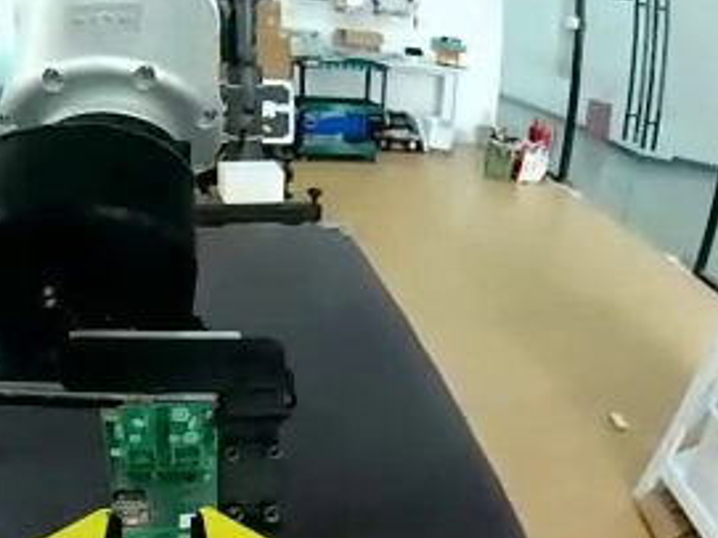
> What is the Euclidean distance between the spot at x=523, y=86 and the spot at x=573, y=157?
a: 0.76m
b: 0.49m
a
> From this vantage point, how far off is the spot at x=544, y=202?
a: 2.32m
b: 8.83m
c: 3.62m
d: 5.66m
c
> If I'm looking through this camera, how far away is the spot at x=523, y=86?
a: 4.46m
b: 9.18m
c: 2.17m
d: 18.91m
a
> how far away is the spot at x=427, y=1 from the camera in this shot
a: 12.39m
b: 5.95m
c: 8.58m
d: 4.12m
d
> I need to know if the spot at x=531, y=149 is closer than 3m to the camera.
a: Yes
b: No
b
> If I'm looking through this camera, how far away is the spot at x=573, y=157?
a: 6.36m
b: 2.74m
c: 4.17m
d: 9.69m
c
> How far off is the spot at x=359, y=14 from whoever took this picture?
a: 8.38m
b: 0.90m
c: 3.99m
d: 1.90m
c
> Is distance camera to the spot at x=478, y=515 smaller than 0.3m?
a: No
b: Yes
a
